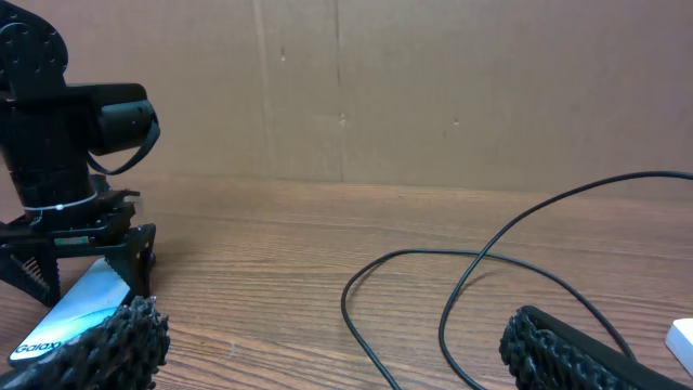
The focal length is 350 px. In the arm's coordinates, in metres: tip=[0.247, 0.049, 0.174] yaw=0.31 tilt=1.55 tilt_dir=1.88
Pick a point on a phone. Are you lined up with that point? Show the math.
Phone: at (100, 291)
Spot straight below the gripper: below the picture
Offset right in the picture ~ -0.278 m
Offset up in the picture ~ 0.228 m
Picture right, in the arm's axes = (cos(yaw), sin(yaw)) = (cos(0.31), sin(0.31)) = (0.952, 0.305)
Picture up, in the arm's axes = (-sin(yaw), cos(yaw)) = (-0.305, 0.952)
Move = offset right * picture right + offset up * picture up = -0.278 * (0.952, 0.305) + 0.228 * (-0.305, 0.952) = (-0.334, 0.132) m
Goal = tip + move = (0.247, 0.049) + (-0.334, 0.132) = (-0.087, 0.181) m
Distance to move = sqrt((-0.334)**2 + 0.132**2) = 0.359 m
Lined up (within 0.02 m)? 0.359 >= 0.02, so no
